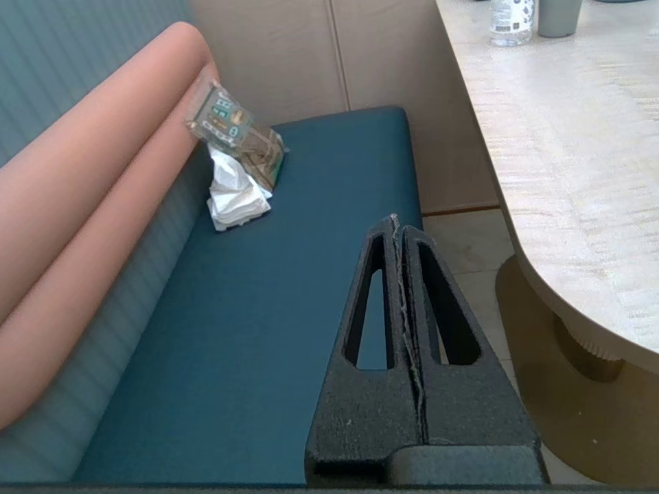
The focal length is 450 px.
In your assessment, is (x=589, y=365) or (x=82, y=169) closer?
(x=82, y=169)

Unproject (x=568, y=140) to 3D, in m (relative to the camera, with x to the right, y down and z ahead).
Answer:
(0.270, -0.120, 0.486)

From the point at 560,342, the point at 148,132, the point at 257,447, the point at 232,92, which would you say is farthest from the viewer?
the point at 232,92

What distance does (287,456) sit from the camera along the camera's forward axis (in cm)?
58.5

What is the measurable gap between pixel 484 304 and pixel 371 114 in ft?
2.122

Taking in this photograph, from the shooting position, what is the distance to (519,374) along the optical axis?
1.052 m

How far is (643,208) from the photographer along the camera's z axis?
383 mm

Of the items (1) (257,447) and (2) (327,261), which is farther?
(2) (327,261)

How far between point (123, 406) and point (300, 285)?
34.4cm

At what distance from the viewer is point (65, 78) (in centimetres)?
70.3

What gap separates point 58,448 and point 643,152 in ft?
2.689

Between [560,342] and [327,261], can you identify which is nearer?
[327,261]

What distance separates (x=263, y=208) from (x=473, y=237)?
799 millimetres

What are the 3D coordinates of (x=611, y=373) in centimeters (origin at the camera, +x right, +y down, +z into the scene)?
(64.2, 28.8, 96.6)

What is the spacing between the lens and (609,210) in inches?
15.28

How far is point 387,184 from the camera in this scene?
101.4 centimetres

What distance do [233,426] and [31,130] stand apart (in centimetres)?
49.5

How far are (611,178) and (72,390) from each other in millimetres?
743

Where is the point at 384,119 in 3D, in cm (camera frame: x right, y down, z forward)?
(15.9, -36.4, 126.3)

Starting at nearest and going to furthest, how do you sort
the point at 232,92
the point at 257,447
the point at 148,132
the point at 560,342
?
the point at 257,447, the point at 148,132, the point at 560,342, the point at 232,92

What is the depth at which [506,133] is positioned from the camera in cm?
52.2

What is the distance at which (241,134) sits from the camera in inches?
41.18

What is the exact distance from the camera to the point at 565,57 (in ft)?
2.150
